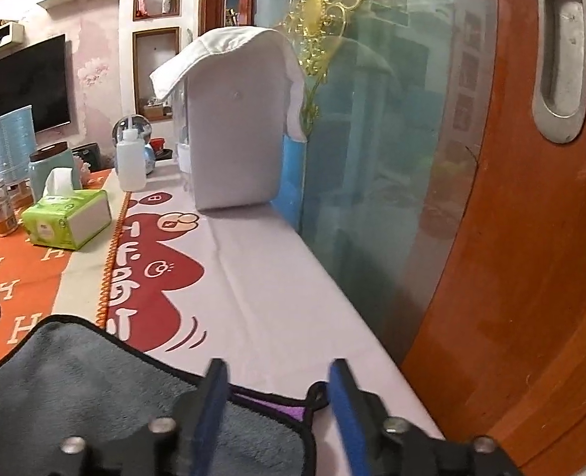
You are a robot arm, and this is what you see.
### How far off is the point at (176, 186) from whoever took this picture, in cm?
59.9

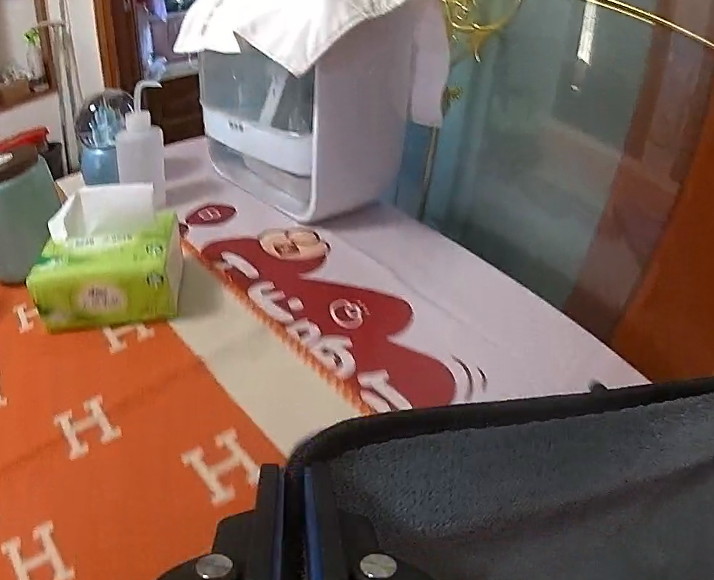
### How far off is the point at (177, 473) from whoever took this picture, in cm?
26.6

